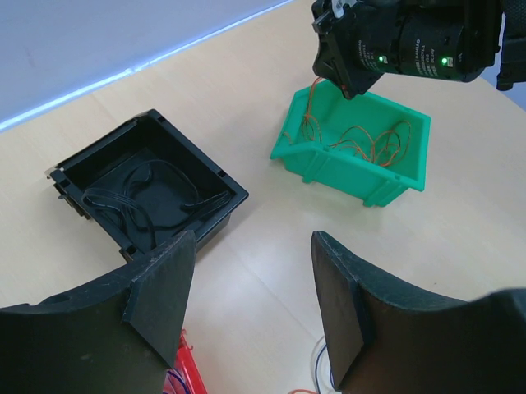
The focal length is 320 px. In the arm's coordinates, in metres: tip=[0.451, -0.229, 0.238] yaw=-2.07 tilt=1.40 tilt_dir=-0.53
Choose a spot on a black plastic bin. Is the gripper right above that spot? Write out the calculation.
Black plastic bin: at (145, 164)
Going straight down, the gripper lands at: (223, 315)
Offset right in the image ≈ -0.106 m
Offset up in the image ≈ 0.171 m
Image right, in the arm's axes = (cos(yaw), sin(yaw)) = (cos(-2.07), sin(-2.07)) = (-0.479, -0.878)
Image up, in the arm's axes = (-sin(yaw), cos(yaw)) = (0.878, -0.479)
Move = offset right × image right + offset up × image up = -0.106 × (-0.479, -0.878) + 0.171 × (0.878, -0.479) = (0.201, 0.011) m
New position = tip + move = (0.451, -0.229) + (0.201, 0.011) = (0.652, -0.218) m
Length of the move = √(0.201² + 0.011²) = 0.201 m
Lined up (within 0.02 m)? 0.201 ≥ 0.02, so no
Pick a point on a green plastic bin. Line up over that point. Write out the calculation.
Green plastic bin: at (325, 164)
Going straight down, the gripper lands at: (223, 315)
Offset right in the image ≈ 0.109 m
Offset up in the image ≈ 0.166 m
Image right, in the arm's axes = (cos(yaw), sin(yaw)) = (cos(-2.07), sin(-2.07)) = (-0.479, -0.878)
Image up, in the arm's axes = (-sin(yaw), cos(yaw)) = (0.878, -0.479)
Move = offset right × image right + offset up × image up = 0.109 × (-0.479, -0.878) + 0.166 × (0.878, -0.479) = (0.094, -0.175) m
New position = tip + move = (0.451, -0.229) + (0.094, -0.175) = (0.545, -0.404) m
Length of the move = √(0.094² + (-0.175)²) = 0.199 m
Already lined up (within 0.02 m)? 0.199 ≥ 0.02, so no
